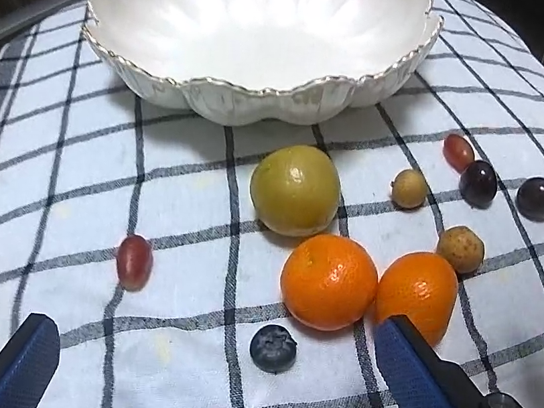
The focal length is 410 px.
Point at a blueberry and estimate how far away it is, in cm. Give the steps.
Position in the image: (271, 345)
Edge pixels: (254, 363), (291, 336)
Span in the image = sqrt((291 - 254)**2 + (363 - 336)**2) = 46 px
Actual span ~ 2.1 cm
Distance = focal length * actual span / span in the image = 410 * 2.1 / 46 = 18.7 cm
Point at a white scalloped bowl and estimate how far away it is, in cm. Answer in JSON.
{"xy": [238, 33], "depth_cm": 36.5}
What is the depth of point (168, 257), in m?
0.226
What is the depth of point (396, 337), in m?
0.098
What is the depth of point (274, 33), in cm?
35.9
